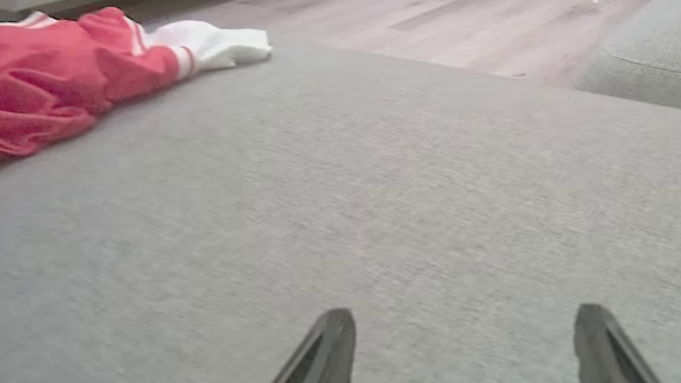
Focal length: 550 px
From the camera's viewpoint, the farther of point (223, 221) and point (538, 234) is point (223, 221).
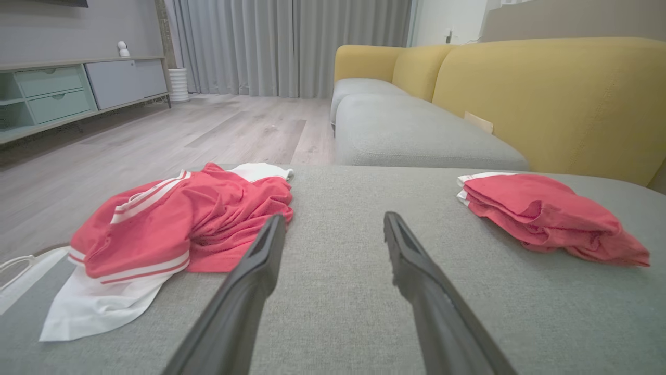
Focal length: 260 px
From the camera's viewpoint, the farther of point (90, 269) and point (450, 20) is point (450, 20).
